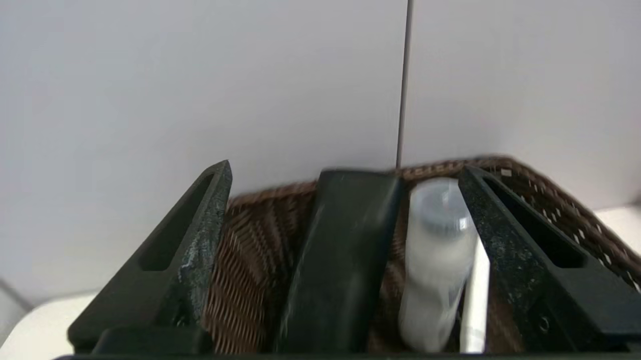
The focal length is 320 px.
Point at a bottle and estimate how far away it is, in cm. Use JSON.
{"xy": [435, 260], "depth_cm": 19.2}
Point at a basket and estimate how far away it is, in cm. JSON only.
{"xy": [246, 260], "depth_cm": 29.4}
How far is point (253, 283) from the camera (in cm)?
29.9
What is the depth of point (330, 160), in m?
0.293
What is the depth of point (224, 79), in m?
0.236
